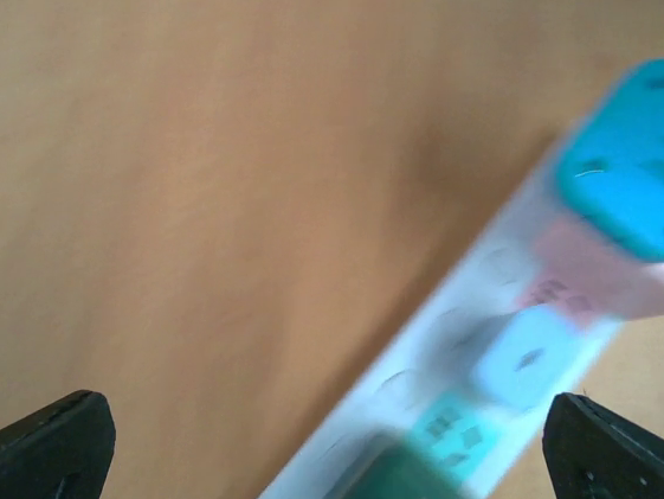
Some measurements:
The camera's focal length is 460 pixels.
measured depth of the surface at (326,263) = 11 in
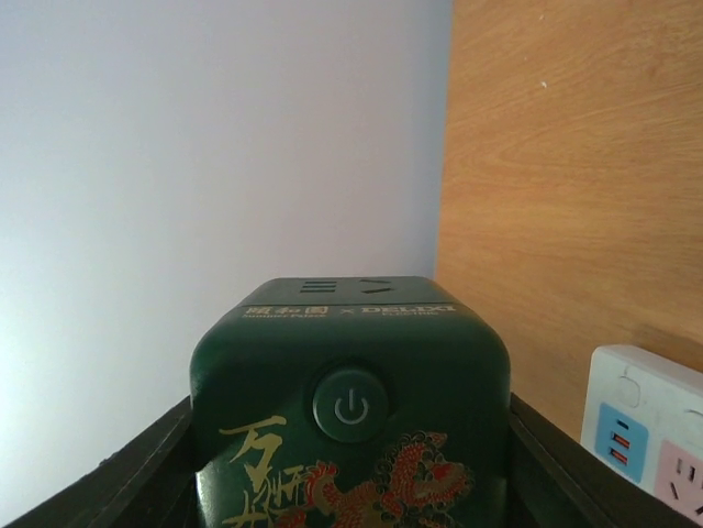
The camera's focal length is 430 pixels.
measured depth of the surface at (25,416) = 22 in
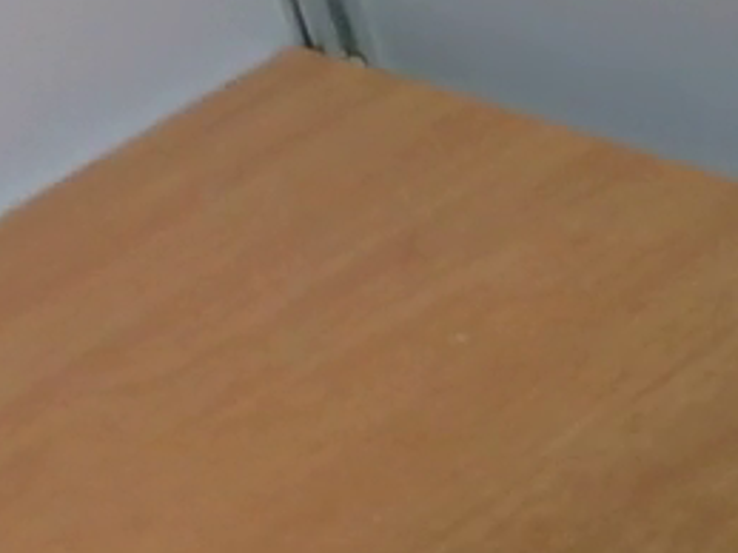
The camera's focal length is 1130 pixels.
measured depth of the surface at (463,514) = 11 in
